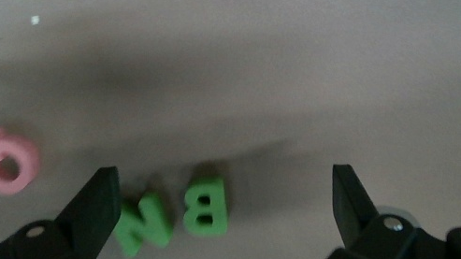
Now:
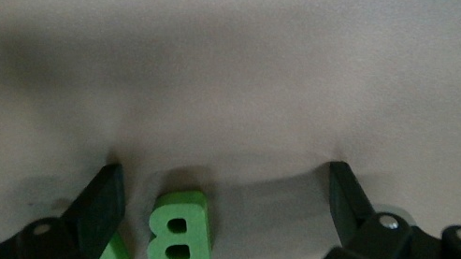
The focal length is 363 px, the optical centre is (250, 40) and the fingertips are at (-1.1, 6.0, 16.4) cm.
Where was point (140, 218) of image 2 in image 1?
[177, 194]
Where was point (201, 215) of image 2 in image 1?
[220, 193]
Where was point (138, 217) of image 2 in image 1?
[176, 194]
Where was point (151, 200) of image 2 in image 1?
[185, 183]
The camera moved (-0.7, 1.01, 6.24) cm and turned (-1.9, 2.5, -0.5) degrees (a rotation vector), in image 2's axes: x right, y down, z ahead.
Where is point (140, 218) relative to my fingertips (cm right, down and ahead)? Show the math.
Same point in image 1: (177, 194)
Lens distortion: small
Corrected for the turn = (177, 194) rotated by (1.9, -2.5, 0.5) degrees = (160, 181)
Shift in y = 181 − 218 = -37 px
Pixels from centre = 181 − 40 = 141 px
Depth = (focal length × move down − pixels from centre × move ahead) / shift = (363 × 1.01 − 141 × 6.24) / (-37) = (366.63 − 879.84) / (-37) = -513.21 / (-37) = 13.9 cm
Right of the camera = (x − centre x) × depth / focal length = (140 − 250) × 13.9 / 363 = -4.2 cm
Down from the camera = (y − centre y) × depth / focal length = (218 − 40) × 13.9 / 363 = 6.8 cm
Offset = (right, down, depth) − fingertips = (-4.2, 6.8, 13.9) − (-1.1, 6.0, 16.4) = (-3.1, 0.8, -2.5) cm
Between the fingers? maybe
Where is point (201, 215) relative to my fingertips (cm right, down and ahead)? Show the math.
Same point in image 1: (220, 193)
Lens distortion: small
Corrected for the turn = (220, 193) rotated by (1.9, -2.5, 0.5) degrees = (203, 179)
Shift in y = 179 − 215 = -36 px
Pixels from centre = 179 − 40 = 139 px
Depth = (focal length × move down − pixels from centre × move ahead) / shift = (363 × 1.01 − 139 × 6.24) / (-36) = (366.63 − 867.36) / (-36) = -500.73 / (-36) = 13.9 cm
Right of the camera = (x − centre x) × depth / focal length = (201 − 250) × 13.9 / 363 = -1.9 cm
Down from the camera = (y − centre y) × depth / focal length = (215 − 40) × 13.9 / 363 = 6.7 cm
Offset = (right, down, depth) − fingertips = (-1.9, 6.7, 13.9) − (-1.1, 6.0, 16.4) = (-0.8, 0.7, -2.5) cm
Between the fingers? maybe
